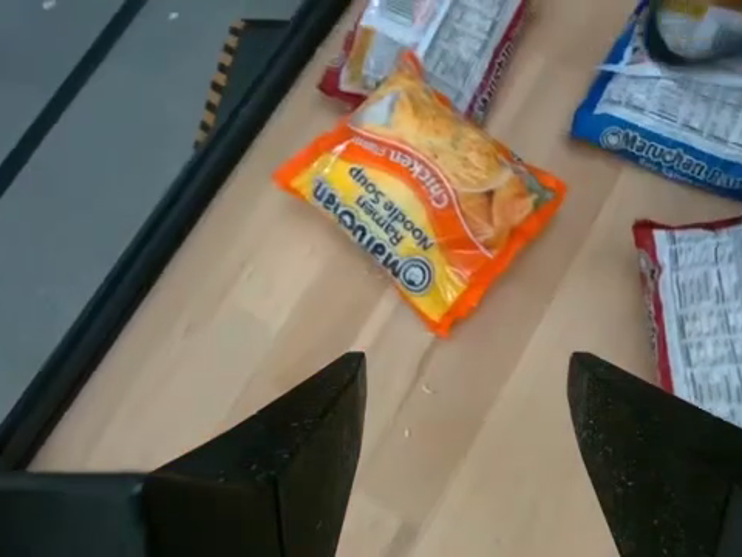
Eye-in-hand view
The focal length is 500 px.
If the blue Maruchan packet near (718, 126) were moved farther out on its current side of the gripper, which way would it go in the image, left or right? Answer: right
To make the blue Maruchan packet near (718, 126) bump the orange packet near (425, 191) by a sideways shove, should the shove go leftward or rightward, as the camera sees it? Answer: leftward
